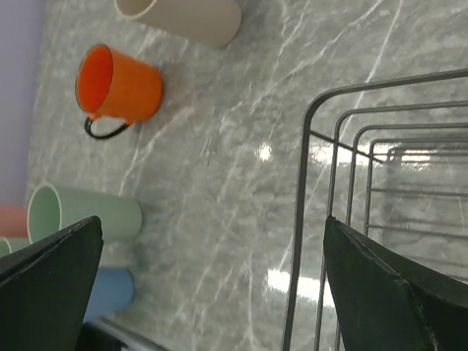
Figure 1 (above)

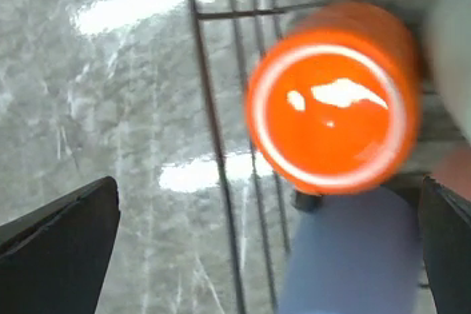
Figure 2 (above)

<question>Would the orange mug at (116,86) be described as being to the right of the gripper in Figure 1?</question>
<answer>Nope.</answer>
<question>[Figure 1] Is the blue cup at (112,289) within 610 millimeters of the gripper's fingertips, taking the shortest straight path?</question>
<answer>Yep.</answer>
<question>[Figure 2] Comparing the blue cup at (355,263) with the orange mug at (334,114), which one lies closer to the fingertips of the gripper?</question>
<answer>orange mug</answer>
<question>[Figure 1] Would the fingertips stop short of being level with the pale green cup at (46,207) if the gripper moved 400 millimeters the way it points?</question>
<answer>Nope.</answer>
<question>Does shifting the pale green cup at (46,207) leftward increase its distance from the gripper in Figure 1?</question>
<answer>Yep.</answer>
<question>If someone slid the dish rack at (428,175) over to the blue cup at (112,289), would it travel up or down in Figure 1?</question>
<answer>down</answer>
